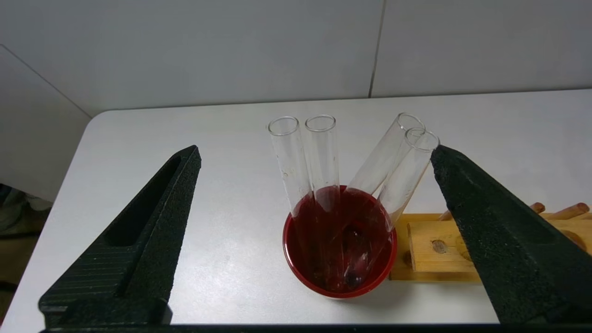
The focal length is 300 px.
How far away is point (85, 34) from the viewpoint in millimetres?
314

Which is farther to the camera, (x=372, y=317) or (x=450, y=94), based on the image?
(x=450, y=94)

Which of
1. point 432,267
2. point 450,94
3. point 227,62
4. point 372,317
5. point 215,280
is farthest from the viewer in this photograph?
point 450,94

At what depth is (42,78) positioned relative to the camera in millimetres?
379

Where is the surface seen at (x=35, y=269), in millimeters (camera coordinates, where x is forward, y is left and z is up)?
(329, 286, -117)

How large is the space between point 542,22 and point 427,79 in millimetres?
109

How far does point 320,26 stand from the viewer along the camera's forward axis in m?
0.29

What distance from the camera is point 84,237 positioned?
0.34m

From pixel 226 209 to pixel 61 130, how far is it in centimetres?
36.2

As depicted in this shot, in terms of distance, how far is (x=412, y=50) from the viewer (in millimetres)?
312

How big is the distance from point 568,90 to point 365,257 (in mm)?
337

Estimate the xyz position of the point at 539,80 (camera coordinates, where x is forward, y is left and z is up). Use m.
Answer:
(0.340, -0.284, 0.097)

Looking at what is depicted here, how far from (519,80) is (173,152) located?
1.390 ft

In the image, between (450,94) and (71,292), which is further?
(450,94)

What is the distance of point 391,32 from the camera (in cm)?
29.4

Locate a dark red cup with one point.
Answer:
[289,259]

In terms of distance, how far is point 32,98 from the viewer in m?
0.42

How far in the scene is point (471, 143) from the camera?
0.33m
